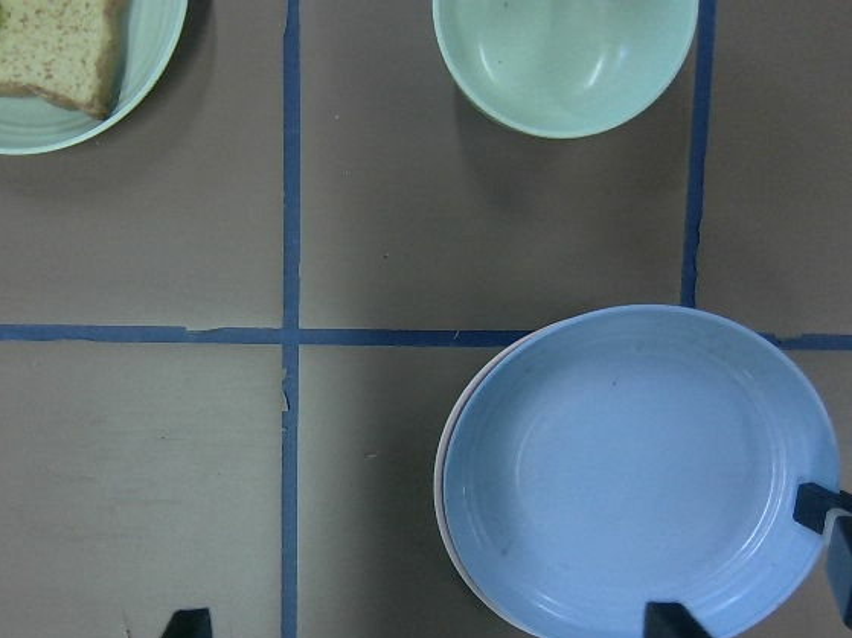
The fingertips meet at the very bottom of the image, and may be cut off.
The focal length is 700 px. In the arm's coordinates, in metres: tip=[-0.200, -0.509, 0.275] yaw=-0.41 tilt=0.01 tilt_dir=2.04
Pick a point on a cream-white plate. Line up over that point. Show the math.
Cream-white plate: at (0, 125)
Going straight down, the gripper lands at: (392, 414)
Error right in the image ≈ -0.229 m
Error up in the image ≈ 0.176 m
Image right, in the arm's axes = (cos(yaw), sin(yaw)) = (cos(-0.41), sin(-0.41)) = (0.917, -0.399)
Image up, in the arm's axes = (-sin(yaw), cos(yaw)) = (0.399, 0.917)
Move = error right × image right + error up × image up = -0.229 × (0.917, -0.399) + 0.176 × (0.399, 0.917) = (-0.140, 0.253) m
Goal = tip + move = (-0.200, -0.509) + (-0.140, 0.253) = (-0.340, -0.256) m
Distance to move = √((-0.140)² + 0.253²) = 0.289 m
Lined up before moving (within 0.02 m)? 0.289 ≥ 0.02, so no
